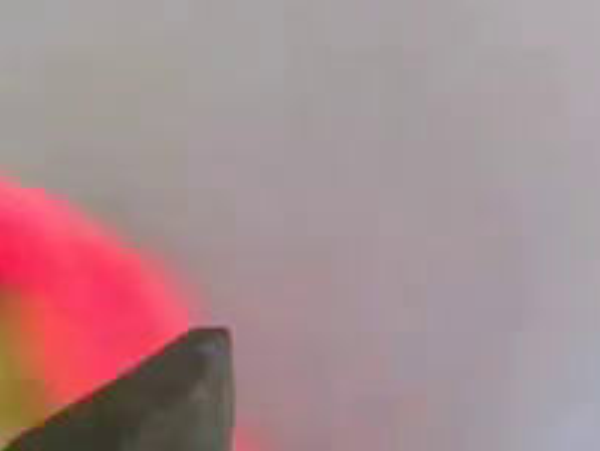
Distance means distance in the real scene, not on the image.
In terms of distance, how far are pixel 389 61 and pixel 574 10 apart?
0.149 ft

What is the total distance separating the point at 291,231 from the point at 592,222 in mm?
73

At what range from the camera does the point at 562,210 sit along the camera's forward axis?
0.215 m

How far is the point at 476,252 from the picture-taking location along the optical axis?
0.727ft

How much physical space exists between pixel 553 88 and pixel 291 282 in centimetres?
7.8

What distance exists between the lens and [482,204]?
0.222 m

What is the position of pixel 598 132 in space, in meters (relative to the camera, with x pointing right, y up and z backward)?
(0.068, 0.021, -0.214)

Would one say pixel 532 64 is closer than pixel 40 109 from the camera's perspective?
Yes

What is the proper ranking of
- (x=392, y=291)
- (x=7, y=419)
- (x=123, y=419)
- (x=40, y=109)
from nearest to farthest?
1. (x=123, y=419)
2. (x=7, y=419)
3. (x=392, y=291)
4. (x=40, y=109)

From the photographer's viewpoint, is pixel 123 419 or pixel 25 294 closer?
pixel 123 419

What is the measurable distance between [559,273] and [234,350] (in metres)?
0.137

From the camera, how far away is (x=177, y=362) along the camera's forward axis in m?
0.092

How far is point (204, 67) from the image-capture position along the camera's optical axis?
0.252 meters

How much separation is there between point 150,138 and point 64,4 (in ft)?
0.157

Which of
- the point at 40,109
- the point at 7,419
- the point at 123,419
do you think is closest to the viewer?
the point at 123,419

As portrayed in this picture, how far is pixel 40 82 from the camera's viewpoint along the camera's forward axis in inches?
10.65

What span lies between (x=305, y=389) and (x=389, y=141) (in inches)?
2.47

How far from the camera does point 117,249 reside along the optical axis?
0.836ft

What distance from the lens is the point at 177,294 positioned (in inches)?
9.81

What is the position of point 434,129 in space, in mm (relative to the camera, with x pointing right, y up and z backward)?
(32, 23, -228)

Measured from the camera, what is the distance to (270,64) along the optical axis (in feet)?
0.805

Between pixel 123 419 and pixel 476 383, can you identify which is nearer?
pixel 123 419

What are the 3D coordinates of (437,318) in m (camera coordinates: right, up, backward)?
(0.032, -0.021, -0.224)
